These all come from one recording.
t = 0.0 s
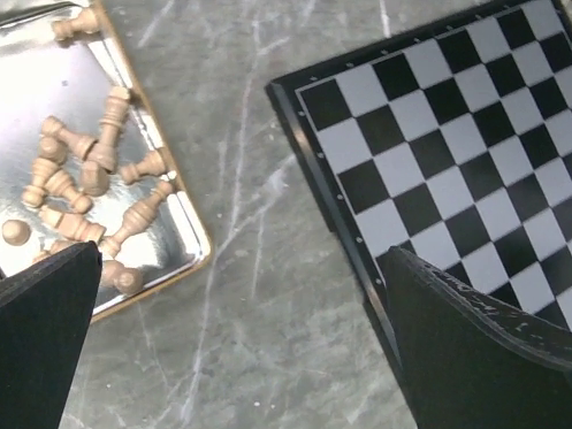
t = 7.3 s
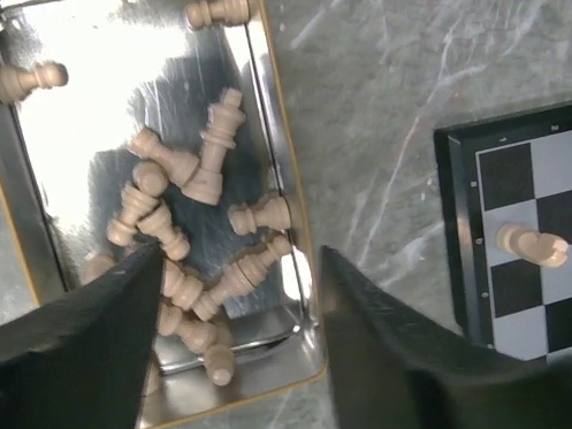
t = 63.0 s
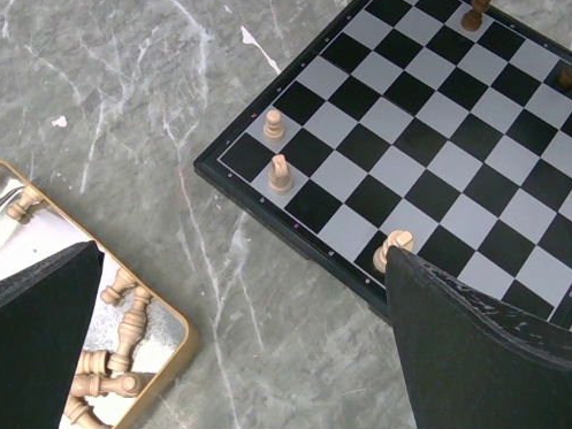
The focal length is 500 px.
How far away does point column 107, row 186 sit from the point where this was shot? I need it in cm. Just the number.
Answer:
38.4
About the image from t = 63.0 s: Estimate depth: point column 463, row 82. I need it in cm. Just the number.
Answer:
41.1
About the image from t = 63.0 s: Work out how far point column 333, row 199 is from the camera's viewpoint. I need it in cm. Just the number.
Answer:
37.1
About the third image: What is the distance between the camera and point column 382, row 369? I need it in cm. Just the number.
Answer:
34.7
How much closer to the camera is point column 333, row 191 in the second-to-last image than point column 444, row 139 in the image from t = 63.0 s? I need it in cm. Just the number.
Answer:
12.5
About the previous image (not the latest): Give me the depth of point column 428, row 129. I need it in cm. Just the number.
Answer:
27.2
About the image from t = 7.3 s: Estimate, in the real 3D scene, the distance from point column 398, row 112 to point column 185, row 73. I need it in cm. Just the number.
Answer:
11.3
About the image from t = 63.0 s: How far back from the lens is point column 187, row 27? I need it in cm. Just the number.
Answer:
44.0
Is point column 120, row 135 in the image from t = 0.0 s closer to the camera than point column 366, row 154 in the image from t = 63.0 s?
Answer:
yep
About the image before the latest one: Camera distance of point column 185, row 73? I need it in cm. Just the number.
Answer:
23.5
